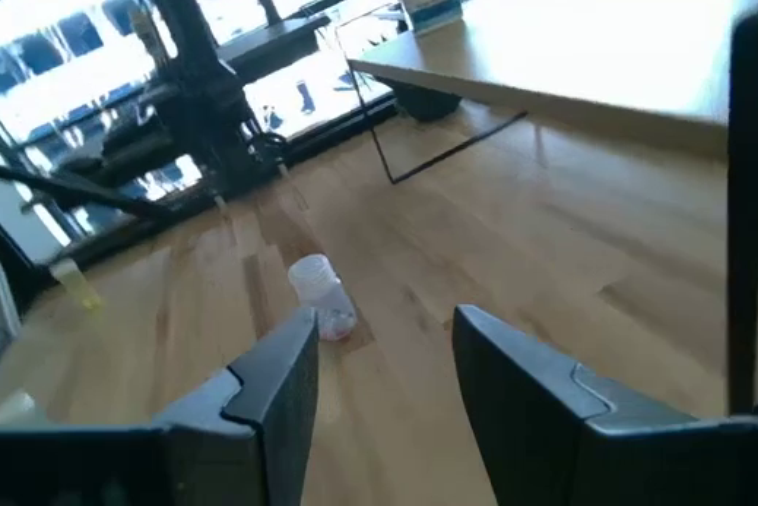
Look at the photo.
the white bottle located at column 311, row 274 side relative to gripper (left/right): left
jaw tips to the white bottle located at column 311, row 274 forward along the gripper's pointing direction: 21.9 centimeters
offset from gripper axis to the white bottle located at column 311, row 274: left: 3.7 centimeters and down: 8.7 centimeters
